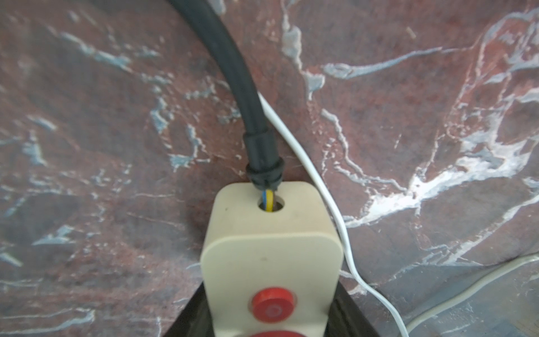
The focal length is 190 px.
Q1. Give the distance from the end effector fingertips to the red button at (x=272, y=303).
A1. 0.030m.

